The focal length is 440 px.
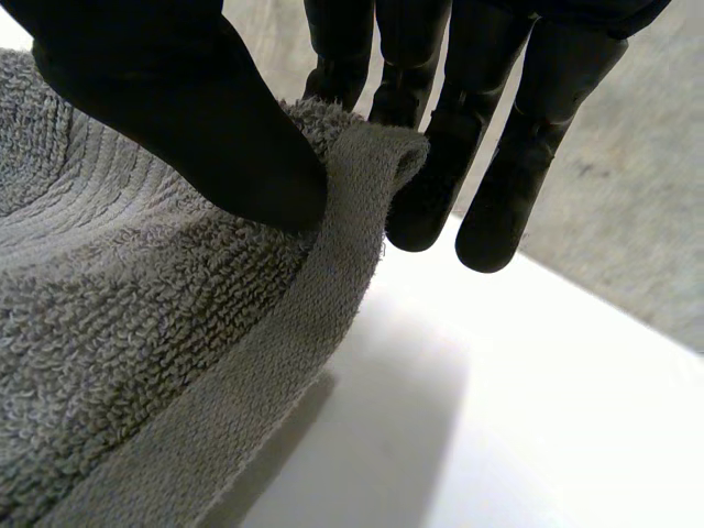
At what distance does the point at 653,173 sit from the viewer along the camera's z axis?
0.407 meters

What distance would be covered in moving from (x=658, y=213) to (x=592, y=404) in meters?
0.258

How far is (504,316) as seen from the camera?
306 millimetres

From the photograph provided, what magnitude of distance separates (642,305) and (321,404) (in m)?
0.416

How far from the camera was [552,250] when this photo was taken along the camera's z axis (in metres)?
0.466

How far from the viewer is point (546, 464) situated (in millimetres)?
193

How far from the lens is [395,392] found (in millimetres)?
194

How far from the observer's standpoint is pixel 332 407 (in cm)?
17.3

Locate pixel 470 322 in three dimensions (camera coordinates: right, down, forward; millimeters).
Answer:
(78, 40, 276)

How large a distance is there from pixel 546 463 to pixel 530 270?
0.265 meters

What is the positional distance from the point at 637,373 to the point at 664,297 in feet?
0.516

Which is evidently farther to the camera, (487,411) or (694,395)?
(694,395)

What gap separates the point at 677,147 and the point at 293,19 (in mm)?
429

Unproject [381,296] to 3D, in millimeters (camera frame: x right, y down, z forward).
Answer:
(20, 21, 258)

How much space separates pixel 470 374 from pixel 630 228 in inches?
12.21

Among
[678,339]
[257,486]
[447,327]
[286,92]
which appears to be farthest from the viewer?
[286,92]

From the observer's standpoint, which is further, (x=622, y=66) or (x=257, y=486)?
(x=622, y=66)

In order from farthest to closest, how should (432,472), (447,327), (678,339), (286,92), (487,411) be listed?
(286,92), (678,339), (447,327), (487,411), (432,472)

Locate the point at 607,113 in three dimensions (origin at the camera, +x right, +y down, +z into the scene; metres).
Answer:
(0.247, -0.140, 0.409)

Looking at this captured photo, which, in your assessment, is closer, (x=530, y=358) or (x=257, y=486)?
(x=257, y=486)

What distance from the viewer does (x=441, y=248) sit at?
0.374 m

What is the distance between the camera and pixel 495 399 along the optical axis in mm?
218

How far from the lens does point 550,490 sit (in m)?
0.182
